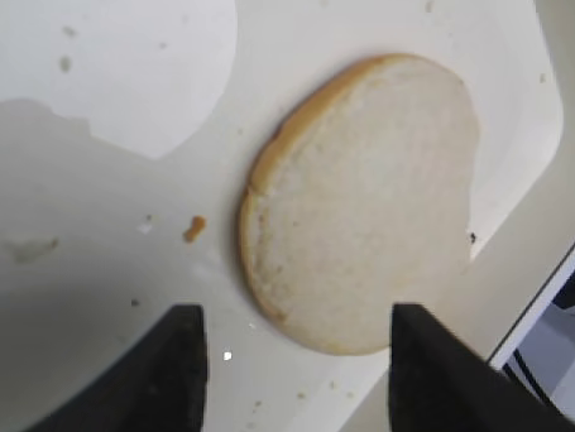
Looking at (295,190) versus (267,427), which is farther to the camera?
(267,427)

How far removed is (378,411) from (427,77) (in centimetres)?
11.5

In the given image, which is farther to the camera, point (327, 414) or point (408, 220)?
point (327, 414)

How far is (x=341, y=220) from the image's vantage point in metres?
0.170

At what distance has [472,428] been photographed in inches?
2.96

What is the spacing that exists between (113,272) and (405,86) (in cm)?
9.0

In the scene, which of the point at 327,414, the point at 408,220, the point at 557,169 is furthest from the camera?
the point at 557,169

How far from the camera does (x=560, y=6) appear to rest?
0.205 m

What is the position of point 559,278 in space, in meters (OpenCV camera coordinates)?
(0.118, 0.027, 0.270)

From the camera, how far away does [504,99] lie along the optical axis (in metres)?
0.214

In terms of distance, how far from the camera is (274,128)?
0.161 metres

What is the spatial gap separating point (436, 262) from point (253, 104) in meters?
0.084

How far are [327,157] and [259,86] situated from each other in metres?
0.025

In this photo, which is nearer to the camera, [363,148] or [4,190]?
[4,190]

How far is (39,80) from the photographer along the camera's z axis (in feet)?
0.407

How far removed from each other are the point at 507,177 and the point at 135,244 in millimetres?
145

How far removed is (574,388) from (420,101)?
39.8 centimetres

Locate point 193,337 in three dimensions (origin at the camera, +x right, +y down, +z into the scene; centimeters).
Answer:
(-1.6, 2.1, 10.6)

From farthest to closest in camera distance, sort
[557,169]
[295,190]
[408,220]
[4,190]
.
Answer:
[557,169] > [408,220] > [295,190] > [4,190]

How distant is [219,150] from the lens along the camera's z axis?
0.153 meters

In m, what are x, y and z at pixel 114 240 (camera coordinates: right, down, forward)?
(-0.040, 0.006, 0.144)

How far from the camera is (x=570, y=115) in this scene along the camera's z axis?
0.776 feet

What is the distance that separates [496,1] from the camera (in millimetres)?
196
